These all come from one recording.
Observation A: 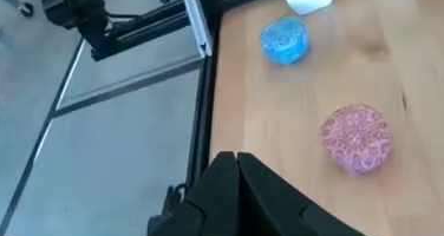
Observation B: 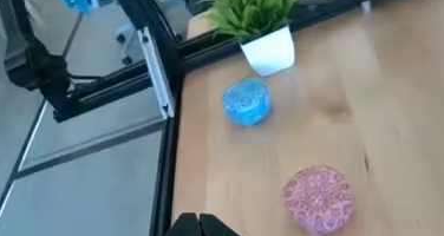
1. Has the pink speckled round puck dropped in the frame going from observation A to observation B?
Yes
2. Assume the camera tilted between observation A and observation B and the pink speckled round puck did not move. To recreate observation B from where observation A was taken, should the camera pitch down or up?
Up
